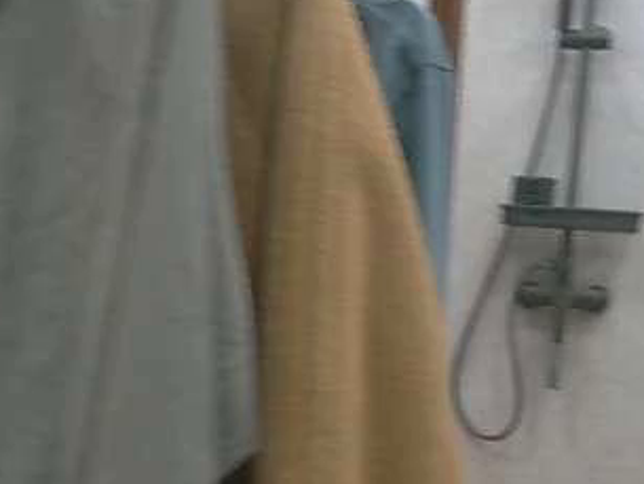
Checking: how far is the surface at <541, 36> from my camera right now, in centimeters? about 181.4cm
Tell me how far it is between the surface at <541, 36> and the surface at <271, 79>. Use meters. about 1.516m
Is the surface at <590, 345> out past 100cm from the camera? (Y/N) Y
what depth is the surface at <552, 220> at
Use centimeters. about 168.9cm
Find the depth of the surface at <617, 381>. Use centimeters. about 175.0cm
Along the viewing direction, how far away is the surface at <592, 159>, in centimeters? about 177.9cm
